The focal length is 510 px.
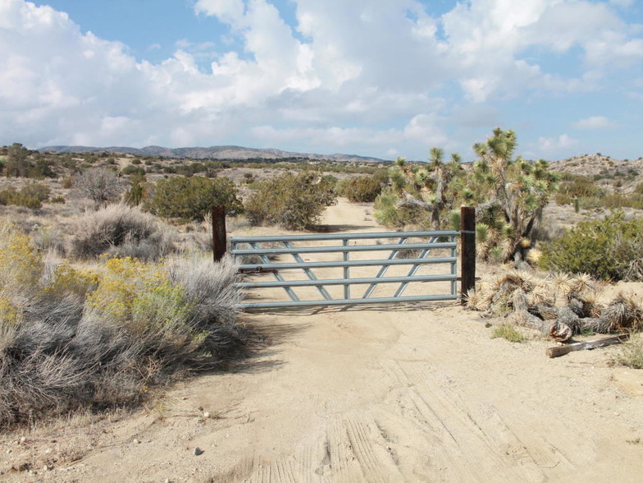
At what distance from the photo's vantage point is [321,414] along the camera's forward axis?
459 cm

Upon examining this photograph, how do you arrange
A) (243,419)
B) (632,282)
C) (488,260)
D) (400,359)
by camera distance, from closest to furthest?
(243,419)
(400,359)
(632,282)
(488,260)

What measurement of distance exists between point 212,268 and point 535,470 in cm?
486

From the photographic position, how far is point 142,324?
5.26 m

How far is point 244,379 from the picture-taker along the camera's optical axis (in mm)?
5369

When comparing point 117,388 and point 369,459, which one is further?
point 117,388

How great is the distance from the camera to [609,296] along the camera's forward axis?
8.81 m

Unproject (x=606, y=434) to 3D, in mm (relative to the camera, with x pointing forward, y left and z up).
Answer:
(4088, -2314, -1568)

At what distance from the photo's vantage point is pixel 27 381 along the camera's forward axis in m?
4.23

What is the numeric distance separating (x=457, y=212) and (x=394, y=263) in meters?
6.40

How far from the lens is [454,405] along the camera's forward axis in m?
4.75

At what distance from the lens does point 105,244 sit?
43.1ft

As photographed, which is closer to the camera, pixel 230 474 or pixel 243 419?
pixel 230 474

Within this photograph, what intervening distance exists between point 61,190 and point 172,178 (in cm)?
1852

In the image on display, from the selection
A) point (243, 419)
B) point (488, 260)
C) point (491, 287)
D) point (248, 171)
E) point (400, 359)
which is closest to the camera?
point (243, 419)

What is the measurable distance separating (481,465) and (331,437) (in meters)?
1.18

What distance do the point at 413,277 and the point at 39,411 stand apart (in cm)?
562

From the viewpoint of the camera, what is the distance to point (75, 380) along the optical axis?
4.42 metres

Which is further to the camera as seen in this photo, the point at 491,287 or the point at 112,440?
the point at 491,287

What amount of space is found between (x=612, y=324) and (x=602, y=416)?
7.97ft

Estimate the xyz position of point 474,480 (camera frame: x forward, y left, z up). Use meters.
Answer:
(3.57, -1.08, -1.69)

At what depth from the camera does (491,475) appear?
3623 millimetres

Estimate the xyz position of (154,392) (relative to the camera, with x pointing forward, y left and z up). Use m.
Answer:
(4.83, 1.58, -1.42)
